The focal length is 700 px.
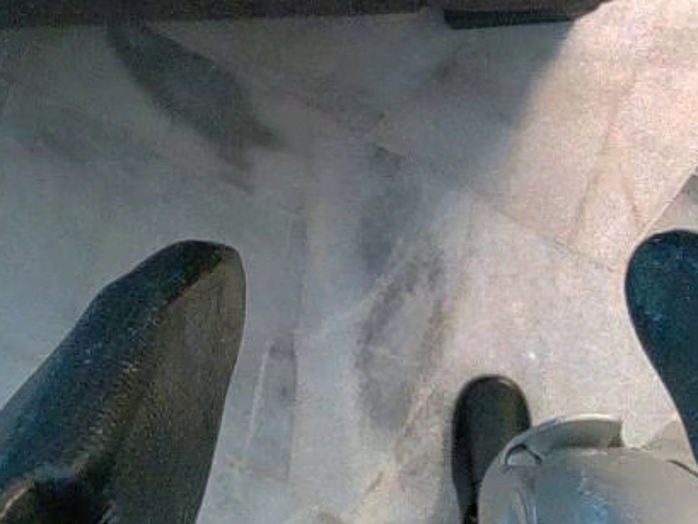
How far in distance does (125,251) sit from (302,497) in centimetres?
29.0

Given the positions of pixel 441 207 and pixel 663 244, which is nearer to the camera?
pixel 663 244

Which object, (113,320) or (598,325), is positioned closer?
(113,320)

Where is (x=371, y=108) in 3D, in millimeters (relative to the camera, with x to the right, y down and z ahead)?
(22, -148, 662)

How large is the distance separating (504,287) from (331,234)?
0.17 metres

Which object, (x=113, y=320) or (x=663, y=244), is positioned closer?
(x=113, y=320)

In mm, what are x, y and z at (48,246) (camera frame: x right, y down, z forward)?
(-298, -16, 712)

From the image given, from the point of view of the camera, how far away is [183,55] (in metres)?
0.69

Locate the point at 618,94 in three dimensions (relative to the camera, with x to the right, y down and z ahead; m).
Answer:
(0.255, -0.158, 0.633)

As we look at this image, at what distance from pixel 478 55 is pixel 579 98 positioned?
0.10 meters

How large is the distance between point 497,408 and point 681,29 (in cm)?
39.6

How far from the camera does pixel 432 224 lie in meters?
0.65

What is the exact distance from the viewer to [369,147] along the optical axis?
0.66 metres

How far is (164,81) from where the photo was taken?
69.6 cm

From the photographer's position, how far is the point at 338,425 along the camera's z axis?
25.72 inches

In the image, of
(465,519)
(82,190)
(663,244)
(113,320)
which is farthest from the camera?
(82,190)

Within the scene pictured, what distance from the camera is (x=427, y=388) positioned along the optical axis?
2.109 feet

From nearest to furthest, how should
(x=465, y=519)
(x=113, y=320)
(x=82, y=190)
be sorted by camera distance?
1. (x=113, y=320)
2. (x=465, y=519)
3. (x=82, y=190)

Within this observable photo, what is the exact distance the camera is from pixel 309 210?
2.190ft

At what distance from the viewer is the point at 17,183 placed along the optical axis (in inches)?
28.38

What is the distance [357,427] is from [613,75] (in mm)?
408

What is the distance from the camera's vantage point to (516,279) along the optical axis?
25.07 inches

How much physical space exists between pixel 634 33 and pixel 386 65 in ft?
0.78
